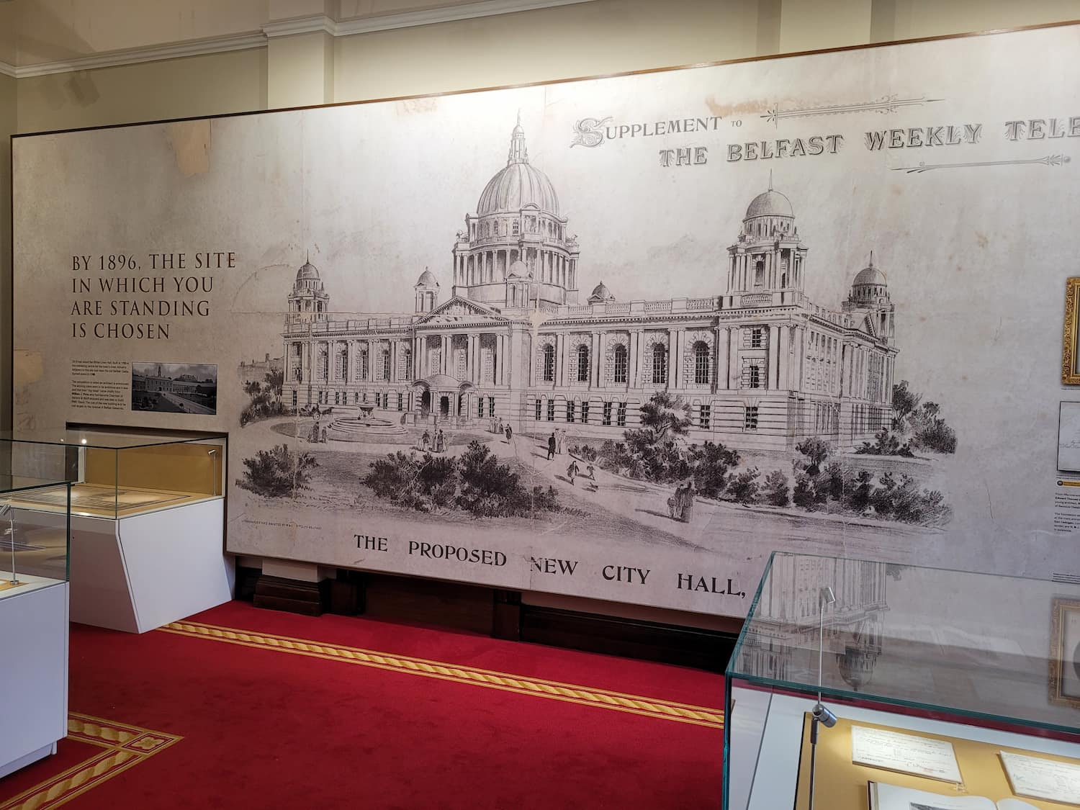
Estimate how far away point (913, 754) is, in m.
1.92
